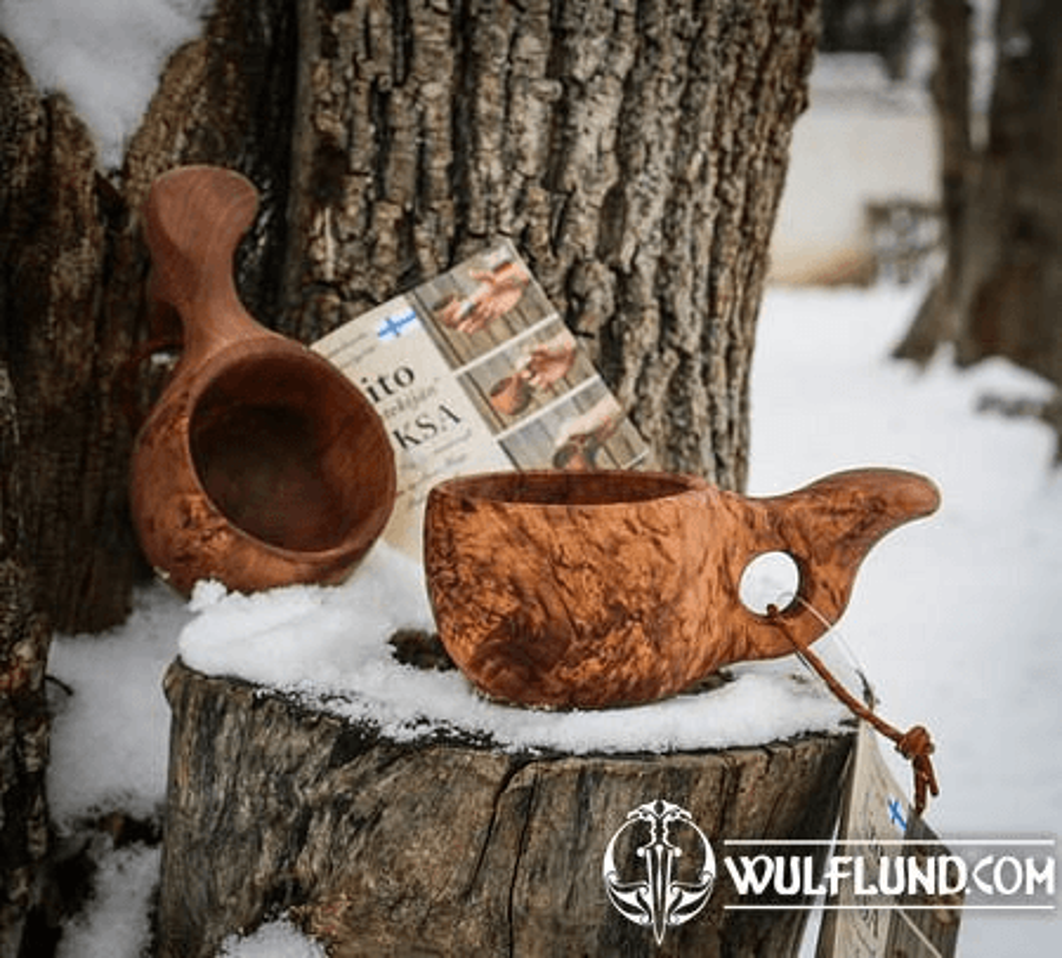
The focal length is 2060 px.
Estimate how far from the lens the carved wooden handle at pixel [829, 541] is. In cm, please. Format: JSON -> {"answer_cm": 64.2}
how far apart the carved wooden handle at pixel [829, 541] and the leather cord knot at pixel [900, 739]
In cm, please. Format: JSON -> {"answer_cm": 6.5}
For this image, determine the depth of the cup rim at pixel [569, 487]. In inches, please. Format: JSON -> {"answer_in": 27.1}
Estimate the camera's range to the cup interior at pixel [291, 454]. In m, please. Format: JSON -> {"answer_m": 0.749}
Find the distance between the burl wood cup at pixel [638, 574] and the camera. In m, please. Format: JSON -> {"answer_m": 0.614}
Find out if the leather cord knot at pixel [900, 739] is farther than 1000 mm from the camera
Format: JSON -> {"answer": false}
